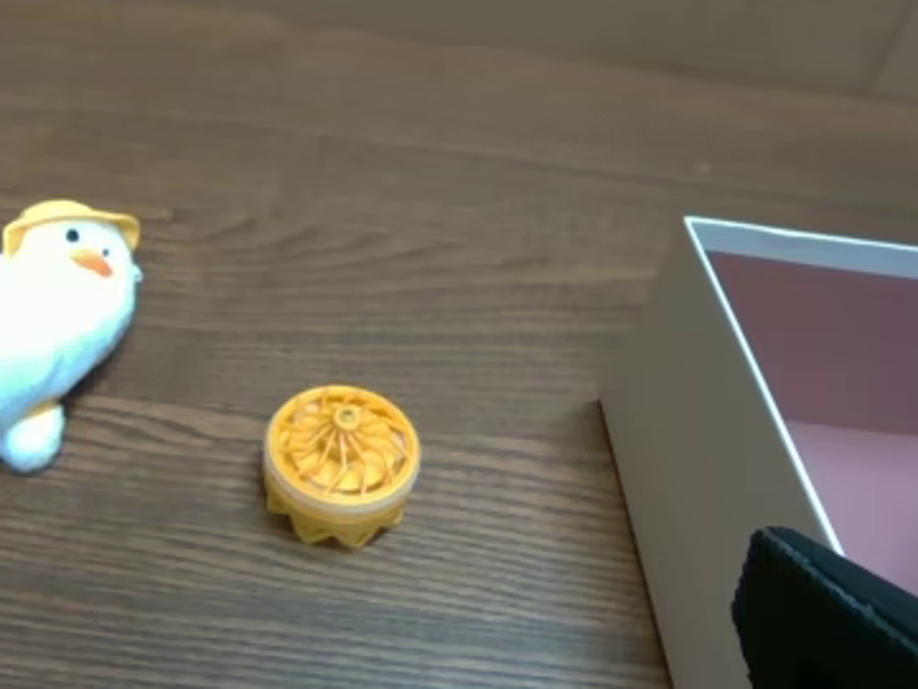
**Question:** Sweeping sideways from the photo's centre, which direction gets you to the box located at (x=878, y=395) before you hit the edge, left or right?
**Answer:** Right

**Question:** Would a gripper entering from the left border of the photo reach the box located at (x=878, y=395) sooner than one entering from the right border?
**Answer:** No

